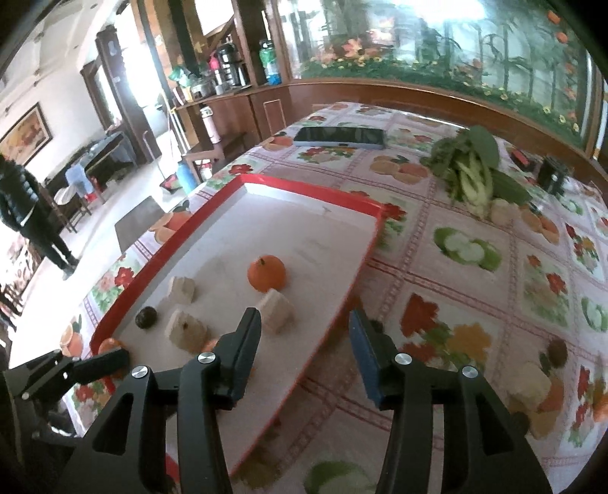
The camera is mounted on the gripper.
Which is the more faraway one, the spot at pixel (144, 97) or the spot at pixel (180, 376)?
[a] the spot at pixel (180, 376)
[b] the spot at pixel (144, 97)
[b] the spot at pixel (144, 97)
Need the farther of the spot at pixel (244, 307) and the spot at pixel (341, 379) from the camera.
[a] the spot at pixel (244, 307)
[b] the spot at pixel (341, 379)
[a] the spot at pixel (244, 307)
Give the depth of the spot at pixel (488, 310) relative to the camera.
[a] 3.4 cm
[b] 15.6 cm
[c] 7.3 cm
[b] 15.6 cm
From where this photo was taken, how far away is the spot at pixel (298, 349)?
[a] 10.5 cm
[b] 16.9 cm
[b] 16.9 cm
